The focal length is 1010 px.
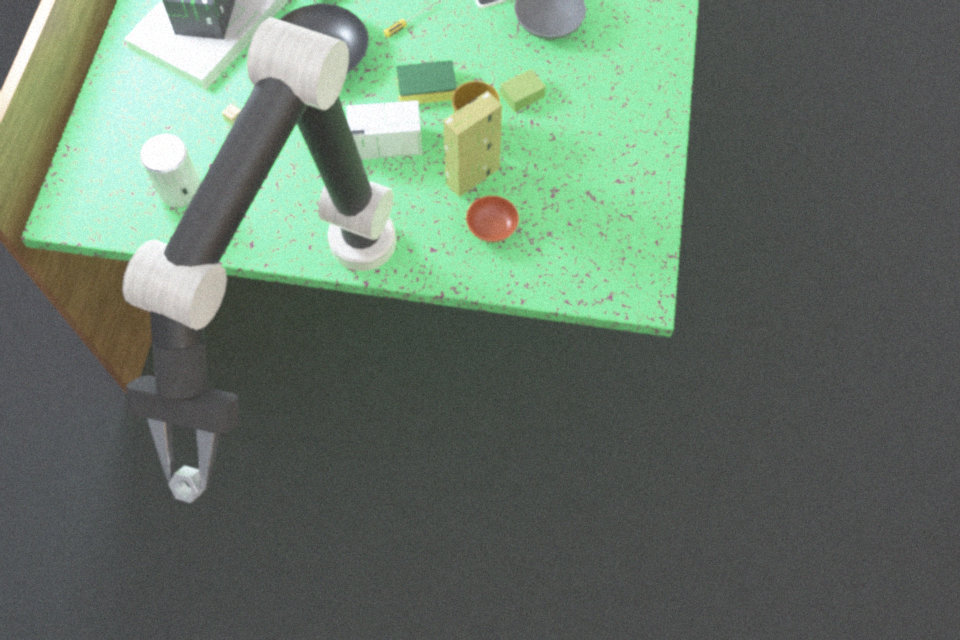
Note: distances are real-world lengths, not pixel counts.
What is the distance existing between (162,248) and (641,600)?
1308mm

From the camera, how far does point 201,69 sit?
1.788 m

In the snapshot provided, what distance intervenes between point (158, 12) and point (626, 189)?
0.907 meters

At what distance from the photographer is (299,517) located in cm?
215.3

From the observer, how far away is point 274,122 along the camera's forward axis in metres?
1.166

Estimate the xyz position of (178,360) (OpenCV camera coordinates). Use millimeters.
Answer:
(-363, 49, 1222)

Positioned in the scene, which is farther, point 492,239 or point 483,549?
point 483,549

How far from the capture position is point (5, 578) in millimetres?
2092

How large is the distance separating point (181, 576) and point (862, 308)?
1639 millimetres

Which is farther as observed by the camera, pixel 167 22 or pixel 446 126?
pixel 167 22

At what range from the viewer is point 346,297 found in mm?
2383

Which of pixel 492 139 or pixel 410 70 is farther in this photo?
pixel 410 70

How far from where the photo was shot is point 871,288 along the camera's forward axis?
2404 millimetres

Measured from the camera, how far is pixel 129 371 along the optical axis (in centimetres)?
222.6

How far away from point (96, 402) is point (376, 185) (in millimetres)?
1074

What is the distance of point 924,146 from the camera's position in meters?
2.585

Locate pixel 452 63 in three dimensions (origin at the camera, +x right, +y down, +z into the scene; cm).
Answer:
(-4.9, -45.4, 179.6)

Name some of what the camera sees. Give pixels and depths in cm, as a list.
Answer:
- block (522,90): 177.5 cm
- screwdriver (401,24): 185.6 cm
